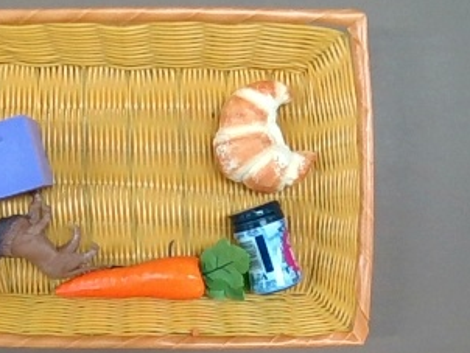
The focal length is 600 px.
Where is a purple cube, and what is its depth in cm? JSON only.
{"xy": [5, 157], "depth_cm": 50.3}
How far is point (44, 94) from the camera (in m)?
0.550
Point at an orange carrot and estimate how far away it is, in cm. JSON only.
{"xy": [139, 279], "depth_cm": 55.4}
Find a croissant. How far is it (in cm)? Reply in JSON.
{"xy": [259, 137], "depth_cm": 52.2}
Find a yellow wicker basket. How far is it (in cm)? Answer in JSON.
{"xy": [134, 335], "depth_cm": 53.2}
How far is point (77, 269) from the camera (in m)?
0.561
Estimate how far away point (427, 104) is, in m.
0.558
